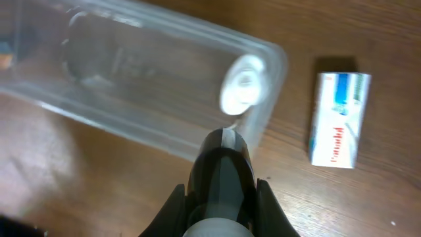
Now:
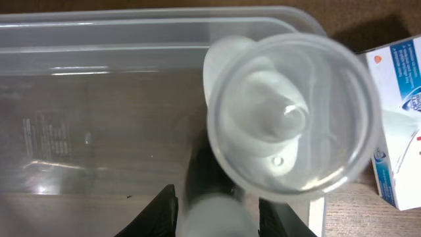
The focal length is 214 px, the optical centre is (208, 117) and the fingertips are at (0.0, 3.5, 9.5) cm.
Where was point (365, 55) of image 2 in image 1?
[322, 74]
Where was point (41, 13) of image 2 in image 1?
out of view
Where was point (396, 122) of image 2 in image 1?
[326, 116]
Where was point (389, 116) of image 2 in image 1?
[324, 111]
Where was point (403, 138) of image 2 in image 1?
[327, 126]
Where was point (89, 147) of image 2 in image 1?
[150, 76]
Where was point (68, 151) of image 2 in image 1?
[137, 75]
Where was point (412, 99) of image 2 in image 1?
[339, 106]
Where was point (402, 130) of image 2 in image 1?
[328, 121]
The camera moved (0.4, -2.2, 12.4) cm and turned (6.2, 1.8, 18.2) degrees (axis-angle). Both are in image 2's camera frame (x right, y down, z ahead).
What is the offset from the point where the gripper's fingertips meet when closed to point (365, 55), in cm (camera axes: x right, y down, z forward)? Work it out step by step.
In image 1: (322, 74)
Lens distortion: small
Without the rotation = (322, 74) rotated by (-6.2, -1.8, -18.2) degrees = (296, 67)
Parallax in x = 296 − 365 = -69 px
Pixels from centre = 296 − 208 = 88 px
Depth = (focal length × move right − pixels from centre × move ahead) / parallax = (214 × 0.4 − 88 × 12.4) / (-69) = (85.6 − 1091.2) / (-69) = -1005.6 / (-69) = 14.6 cm
Right of the camera ≈ 10.9 cm
Down from the camera ≈ -4.3 cm
Offset = (right, down, depth) − fingertips = (10.9, -4.3, 14.6) − (0.0, 3.5, 9.5) = (10.9, -7.8, 5.1) cm
Between the fingers? no
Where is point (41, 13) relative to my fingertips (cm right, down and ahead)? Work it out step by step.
In image 1: out of view, so can't triangulate
Depth ≈ 17.7 cm
Right of the camera ≈ -14.0 cm
Down from the camera ≈ -8.7 cm
Offset = (right, down, depth) − fingertips = (-14.0, -8.7, 17.7) − (0.0, 3.5, 9.5) = (-14.0, -12.2, 8.2) cm
Between the fingers? no
